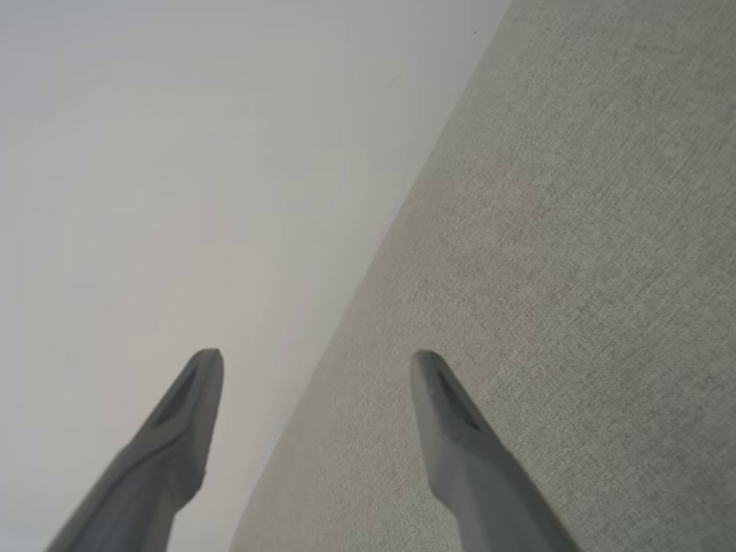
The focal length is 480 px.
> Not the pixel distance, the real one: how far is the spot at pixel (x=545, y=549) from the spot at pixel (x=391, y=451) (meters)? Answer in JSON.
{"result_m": 0.219}
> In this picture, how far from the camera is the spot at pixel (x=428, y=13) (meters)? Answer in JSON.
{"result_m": 0.503}
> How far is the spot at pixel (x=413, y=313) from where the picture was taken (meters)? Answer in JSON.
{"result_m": 0.303}
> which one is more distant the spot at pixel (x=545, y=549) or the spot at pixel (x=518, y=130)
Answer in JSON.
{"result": "spot at pixel (x=518, y=130)"}
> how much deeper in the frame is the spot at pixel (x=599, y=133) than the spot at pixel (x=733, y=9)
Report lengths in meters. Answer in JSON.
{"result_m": 0.039}
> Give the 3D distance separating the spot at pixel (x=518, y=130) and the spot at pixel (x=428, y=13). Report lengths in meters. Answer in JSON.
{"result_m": 0.310}
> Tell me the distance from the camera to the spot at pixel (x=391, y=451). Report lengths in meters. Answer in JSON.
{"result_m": 0.274}
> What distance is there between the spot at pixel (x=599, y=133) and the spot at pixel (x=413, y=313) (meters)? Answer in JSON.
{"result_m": 0.143}
